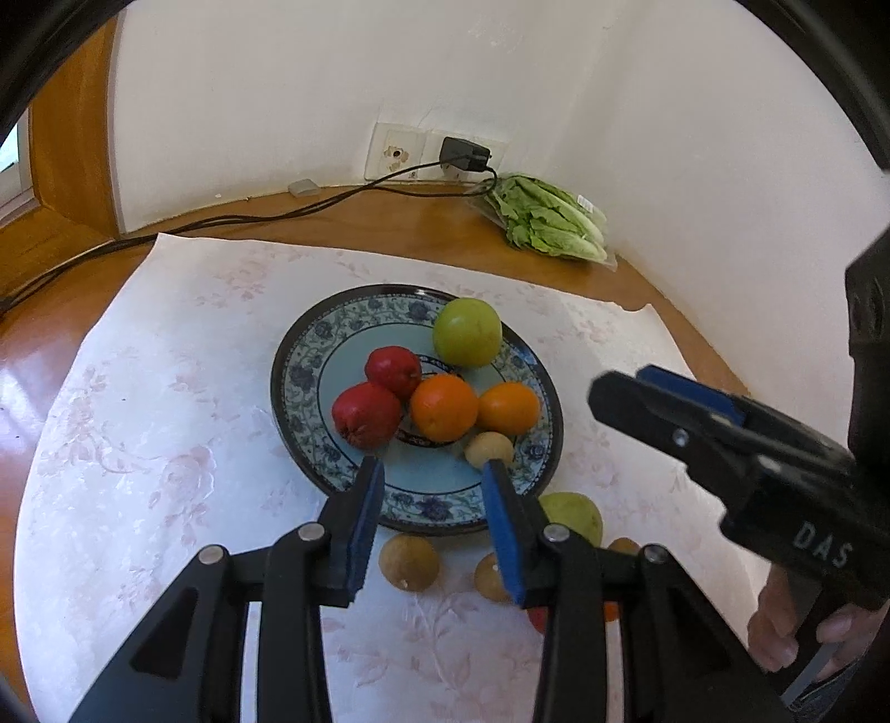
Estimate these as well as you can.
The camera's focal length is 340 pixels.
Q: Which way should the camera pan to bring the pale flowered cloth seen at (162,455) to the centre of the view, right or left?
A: left
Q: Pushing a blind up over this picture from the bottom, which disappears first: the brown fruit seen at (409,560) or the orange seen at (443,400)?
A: the brown fruit
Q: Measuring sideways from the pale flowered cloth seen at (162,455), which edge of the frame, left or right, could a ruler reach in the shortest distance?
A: left
